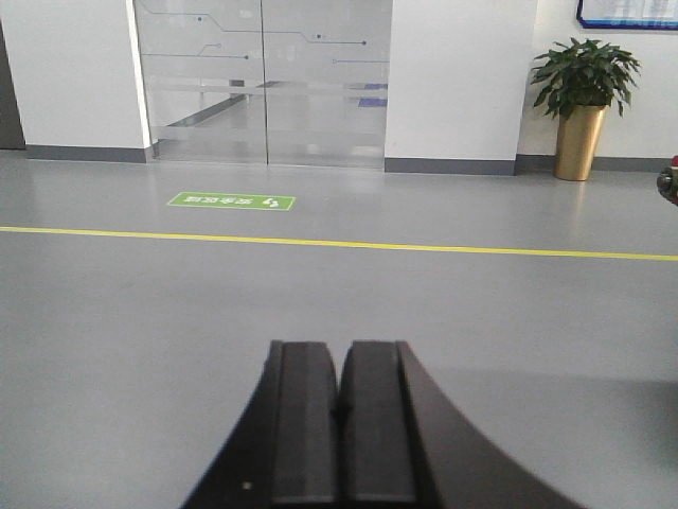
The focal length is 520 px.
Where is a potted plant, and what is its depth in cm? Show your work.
Pixel: (585, 76)
Edge pixels: (556, 175), (593, 41)
Apparent size = √((593 - 556)² + (175 - 41)²) = 139 px
Physical size ≈ 90.7 cm
Distance = focal length · physical size / apparent size = 520 · 90.7 / 139 = 339.3 cm
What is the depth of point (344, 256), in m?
2.420
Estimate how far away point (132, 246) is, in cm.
253.0
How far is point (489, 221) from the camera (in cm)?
287.1
